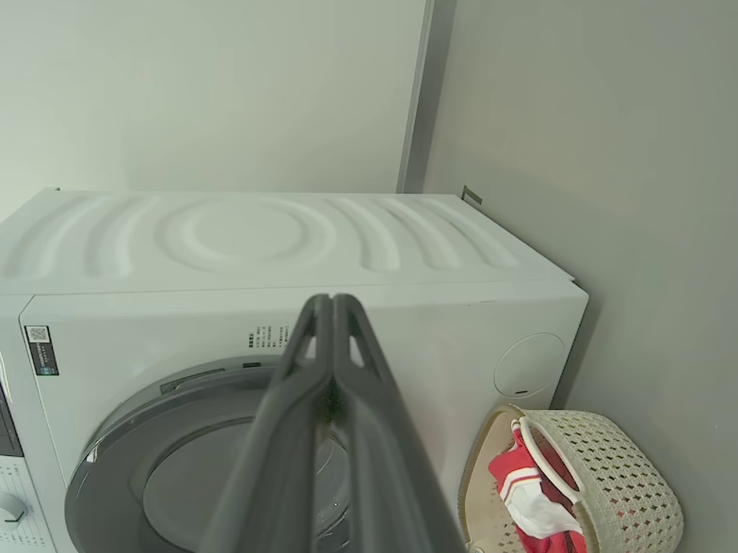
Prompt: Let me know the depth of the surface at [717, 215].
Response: 31 centimetres

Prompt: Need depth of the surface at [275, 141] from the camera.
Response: 75 centimetres

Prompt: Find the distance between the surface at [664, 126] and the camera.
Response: 36 centimetres

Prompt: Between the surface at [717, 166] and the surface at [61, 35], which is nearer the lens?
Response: the surface at [717, 166]

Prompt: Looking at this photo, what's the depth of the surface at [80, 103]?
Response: 61 centimetres

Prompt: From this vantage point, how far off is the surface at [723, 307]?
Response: 31 centimetres

